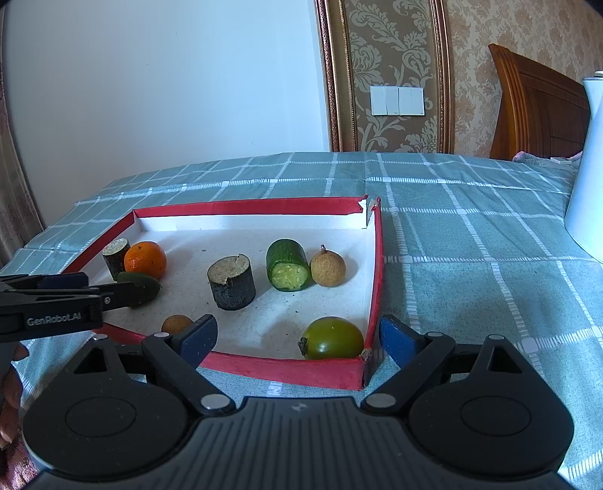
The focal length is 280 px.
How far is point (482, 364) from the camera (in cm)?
6.5
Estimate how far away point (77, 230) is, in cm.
40.5
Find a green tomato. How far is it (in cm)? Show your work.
Position in the image: (329, 337)
Edge pixels: (300, 338), (362, 336)
Apparent size = sqrt((362 - 300)^2 + (338 - 336)^2) = 62 px
True size: about 3.4 cm
Depth = focal length * true size / apparent size = 280 * 3.4 / 62 = 15.4 cm
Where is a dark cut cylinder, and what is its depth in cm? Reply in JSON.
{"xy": [231, 279], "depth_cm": 19.7}
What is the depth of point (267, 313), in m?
0.21
